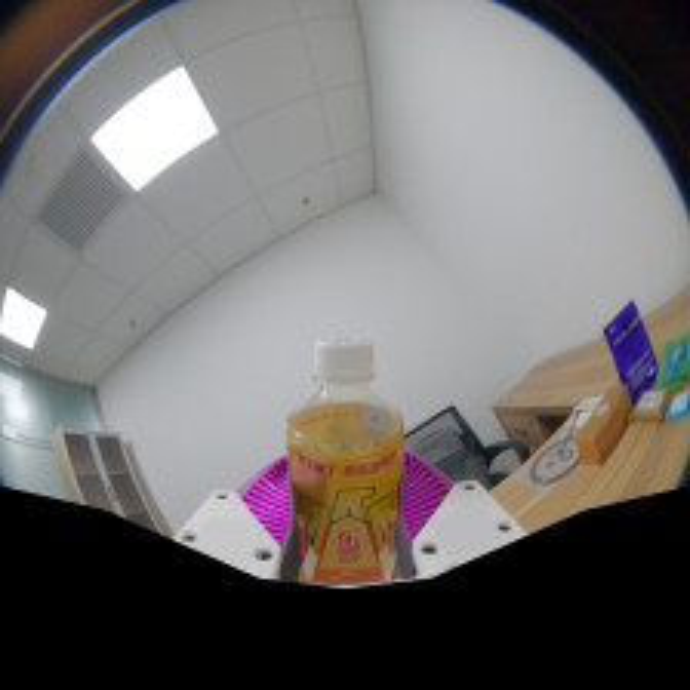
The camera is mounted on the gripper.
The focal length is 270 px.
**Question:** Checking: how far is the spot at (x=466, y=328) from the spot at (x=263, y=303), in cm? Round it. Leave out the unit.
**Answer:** 145

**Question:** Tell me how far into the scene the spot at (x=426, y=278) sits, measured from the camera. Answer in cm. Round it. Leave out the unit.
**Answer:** 183

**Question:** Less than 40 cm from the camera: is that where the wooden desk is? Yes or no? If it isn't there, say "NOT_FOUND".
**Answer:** no

